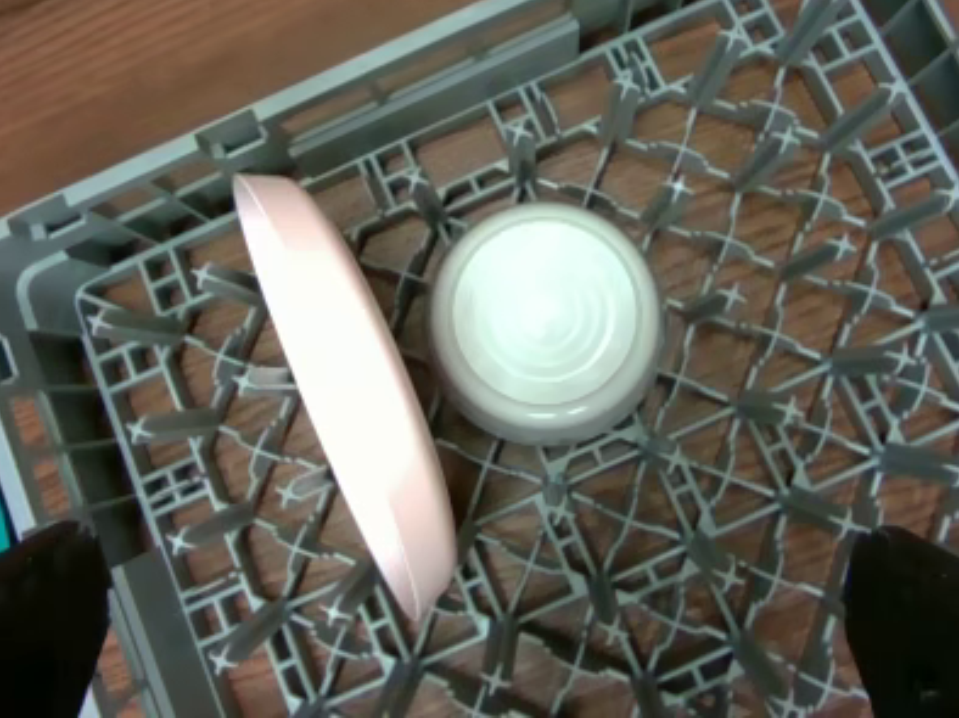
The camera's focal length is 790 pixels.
Input: Tell me the along-axis distance from the gripper's tips to the grey pegged dishwasher rack at x=45, y=329. In cm, please.
Output: 28.5
Input: Exercise: find the lateral displacement from the fingertips to the grey pegged dishwasher rack at x=45, y=329. In cm, please. Use signs: + is right.
Output: -22.5
